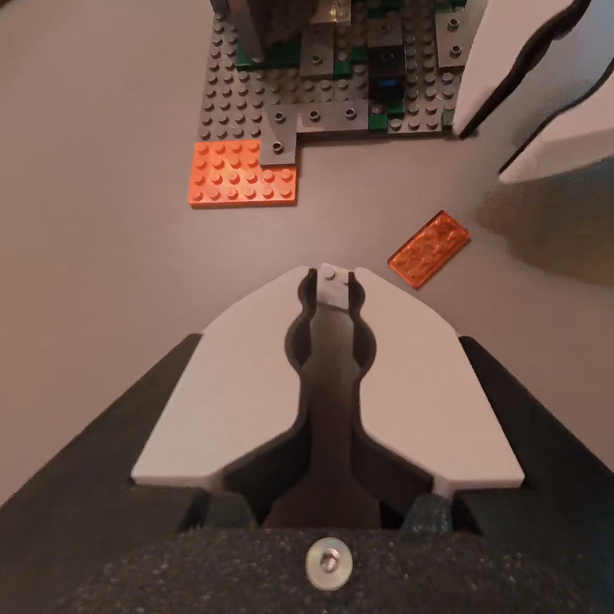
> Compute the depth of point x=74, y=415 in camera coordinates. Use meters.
0.159 m.
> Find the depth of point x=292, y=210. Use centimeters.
16.9 cm.
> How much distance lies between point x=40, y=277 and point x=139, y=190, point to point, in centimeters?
5.7 cm.
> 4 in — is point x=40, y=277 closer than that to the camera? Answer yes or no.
No.
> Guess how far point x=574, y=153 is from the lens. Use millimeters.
106 mm.
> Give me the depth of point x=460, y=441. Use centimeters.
6.8 cm.
